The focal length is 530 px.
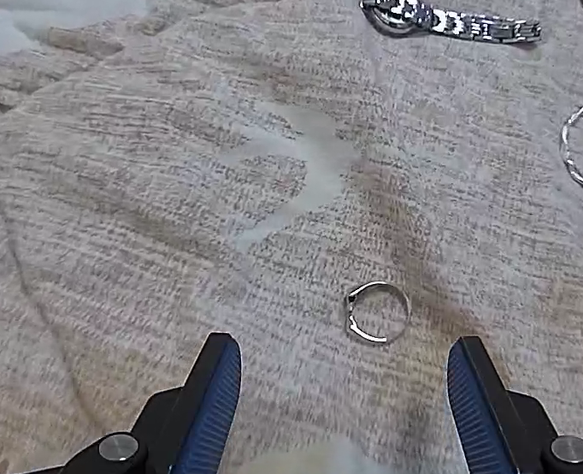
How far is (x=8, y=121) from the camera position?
172 millimetres

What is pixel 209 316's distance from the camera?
0.487 feet

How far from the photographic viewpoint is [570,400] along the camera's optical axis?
14.3 centimetres

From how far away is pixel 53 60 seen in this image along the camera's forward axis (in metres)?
0.182

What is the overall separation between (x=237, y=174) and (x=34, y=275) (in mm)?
72

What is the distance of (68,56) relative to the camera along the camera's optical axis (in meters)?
0.182

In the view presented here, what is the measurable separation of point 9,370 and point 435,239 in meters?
0.137

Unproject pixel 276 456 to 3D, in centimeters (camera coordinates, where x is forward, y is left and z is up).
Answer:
(13.0, 0.5, -5.8)

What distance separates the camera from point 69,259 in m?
0.153

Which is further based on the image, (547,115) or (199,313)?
(547,115)

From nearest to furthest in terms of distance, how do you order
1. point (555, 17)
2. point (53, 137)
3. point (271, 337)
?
1. point (271, 337)
2. point (53, 137)
3. point (555, 17)

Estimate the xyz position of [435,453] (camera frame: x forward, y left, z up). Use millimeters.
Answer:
(134, -39, -61)

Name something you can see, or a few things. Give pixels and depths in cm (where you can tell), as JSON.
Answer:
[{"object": "pink quilted bedspread", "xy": [160, 142], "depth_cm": 16.9}, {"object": "small silver ring", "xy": [375, 311]}, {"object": "silver watch", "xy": [442, 20], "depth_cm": 19.6}]

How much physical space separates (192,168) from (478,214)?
0.308 ft

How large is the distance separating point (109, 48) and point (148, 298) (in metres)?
0.098

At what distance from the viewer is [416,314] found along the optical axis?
15.3cm

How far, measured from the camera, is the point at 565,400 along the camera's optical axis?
0.142 metres

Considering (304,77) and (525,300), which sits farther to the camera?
(304,77)
